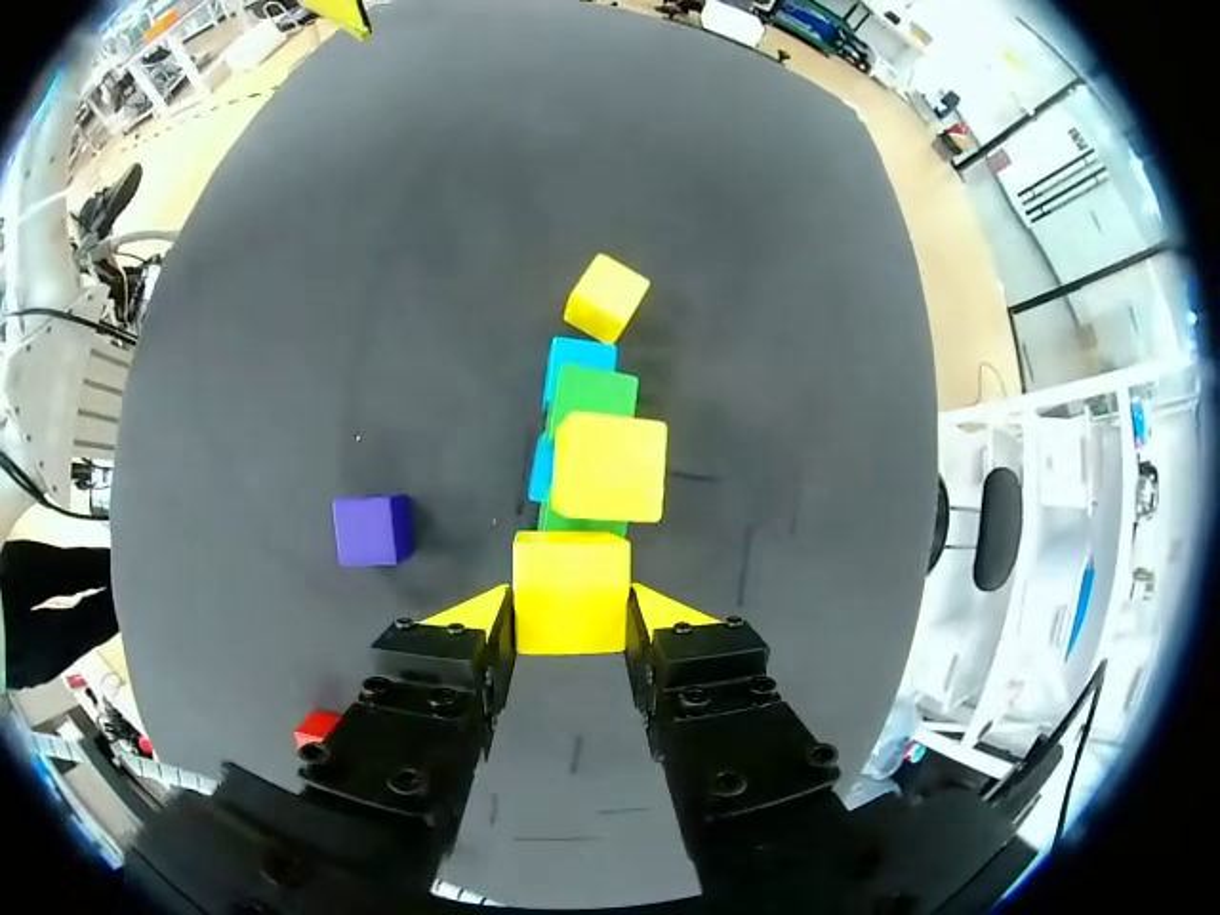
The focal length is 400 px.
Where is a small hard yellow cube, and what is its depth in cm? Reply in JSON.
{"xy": [569, 572], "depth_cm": 10.1}
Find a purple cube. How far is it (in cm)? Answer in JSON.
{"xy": [374, 534], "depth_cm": 15.4}
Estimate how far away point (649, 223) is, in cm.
22.4
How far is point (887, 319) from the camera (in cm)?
25.4
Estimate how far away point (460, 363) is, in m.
0.20
